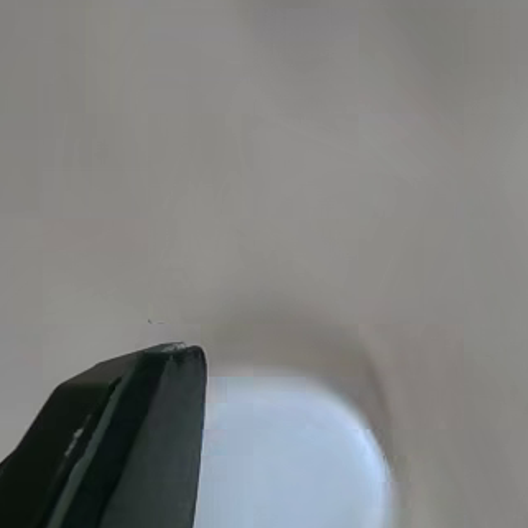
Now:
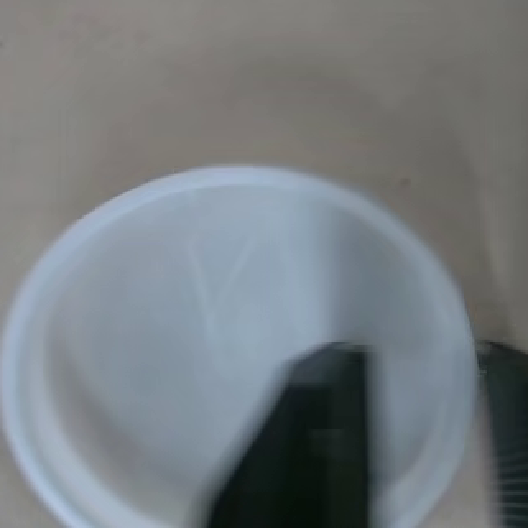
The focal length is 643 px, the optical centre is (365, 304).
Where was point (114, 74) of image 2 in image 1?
[204, 342]
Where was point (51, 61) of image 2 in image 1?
[168, 336]
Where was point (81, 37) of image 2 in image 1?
[186, 322]
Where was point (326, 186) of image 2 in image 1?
[323, 394]
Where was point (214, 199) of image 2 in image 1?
[263, 406]
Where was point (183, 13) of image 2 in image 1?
[243, 308]
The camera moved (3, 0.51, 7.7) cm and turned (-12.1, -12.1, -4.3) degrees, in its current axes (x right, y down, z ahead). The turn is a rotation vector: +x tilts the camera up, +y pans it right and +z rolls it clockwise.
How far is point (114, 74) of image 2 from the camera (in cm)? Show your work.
In image 1: (204, 342)
Lens distortion: small
Without the rotation = (204, 342) rotated by (12.1, 12.1, 4.3) degrees = (345, 199)
Shift in x = 345 − 114 = 231 px
Pixels from centre = 345 − 365 = -20 px
Depth = (focal length × move right − pixels from centre × move ahead) / shift = (643 × 3 − (-20) × 7.7) / 231 = (1929 − (-154)) / 231 = 2083 / 231 = 9.0 cm
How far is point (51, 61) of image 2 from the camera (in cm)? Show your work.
In image 1: (168, 336)
Lens distortion: too large to triangulate
Depth by eye ≈ 8.9 cm
